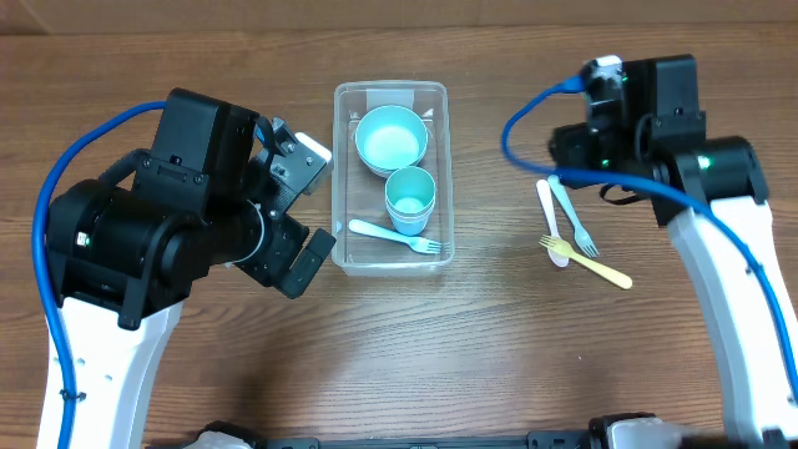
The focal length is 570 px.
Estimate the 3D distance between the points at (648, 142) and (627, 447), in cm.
34.9
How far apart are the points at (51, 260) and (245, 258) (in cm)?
16.6
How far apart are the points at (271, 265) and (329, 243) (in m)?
0.054
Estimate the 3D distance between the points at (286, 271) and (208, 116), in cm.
18.1
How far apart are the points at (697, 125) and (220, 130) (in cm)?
40.3
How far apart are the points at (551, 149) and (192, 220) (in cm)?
48.3
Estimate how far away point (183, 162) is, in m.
0.375
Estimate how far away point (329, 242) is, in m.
0.510
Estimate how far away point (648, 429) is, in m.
0.612
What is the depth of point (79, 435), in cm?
33.8
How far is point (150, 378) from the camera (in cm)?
37.1
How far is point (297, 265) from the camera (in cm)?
51.1
